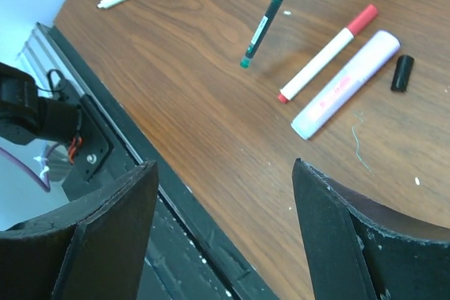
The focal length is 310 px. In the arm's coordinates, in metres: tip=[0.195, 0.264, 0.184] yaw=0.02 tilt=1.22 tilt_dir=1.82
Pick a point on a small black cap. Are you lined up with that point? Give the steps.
Small black cap: pixel (405, 63)
Where the gripper would land if lowered vertically: (321, 192)
Offset right in the image ≈ 0.084 m
Offset up in the image ≈ 0.103 m
Image right, in the arm's axes = (cos(yaw), sin(yaw)) = (cos(0.02), sin(0.02)) = (1.000, 0.020)
Image up, in the arm's axes = (-sin(yaw), cos(yaw)) = (-0.020, 1.000)
Move = offset right × image right + offset up × image up = 0.084 × (1.000, 0.020) + 0.103 × (-0.020, 1.000) = (0.082, 0.105) m
New position = tip + move = (0.195, 0.264) + (0.082, 0.105) = (0.277, 0.369) m
Length of the move = √(0.082² + 0.105²) = 0.133 m
Lined up (within 0.02 m)? 0.133 ≥ 0.02, so no
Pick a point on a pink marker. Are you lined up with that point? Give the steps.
Pink marker: pixel (346, 35)
Where the gripper would land if lowered vertically: (321, 192)
Offset right in the image ≈ 0.040 m
Offset up in the image ≈ 0.143 m
Image right, in the arm's axes = (cos(yaw), sin(yaw)) = (cos(0.02), sin(0.02)) = (1.000, 0.020)
Image up, in the arm's axes = (-sin(yaw), cos(yaw)) = (-0.020, 1.000)
Move = offset right × image right + offset up × image up = 0.040 × (1.000, 0.020) + 0.143 × (-0.020, 1.000) = (0.037, 0.144) m
New position = tip + move = (0.195, 0.264) + (0.037, 0.144) = (0.232, 0.408) m
Length of the move = √(0.037² + 0.144²) = 0.149 m
Lined up (within 0.02 m)? 0.149 ≥ 0.02, so no
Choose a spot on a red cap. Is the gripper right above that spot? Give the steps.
Red cap: pixel (367, 15)
Where the gripper would land if lowered vertically: (321, 192)
Offset right in the image ≈ 0.061 m
Offset up in the image ≈ 0.158 m
Image right, in the arm's axes = (cos(yaw), sin(yaw)) = (cos(0.02), sin(0.02)) = (1.000, 0.020)
Image up, in the arm's axes = (-sin(yaw), cos(yaw)) = (-0.020, 1.000)
Move = offset right × image right + offset up × image up = 0.061 × (1.000, 0.020) + 0.158 × (-0.020, 1.000) = (0.058, 0.159) m
New position = tip + move = (0.195, 0.264) + (0.058, 0.159) = (0.253, 0.423) m
Length of the move = √(0.058² + 0.159²) = 0.169 m
Lined up (within 0.02 m)? 0.169 ≥ 0.02, so no
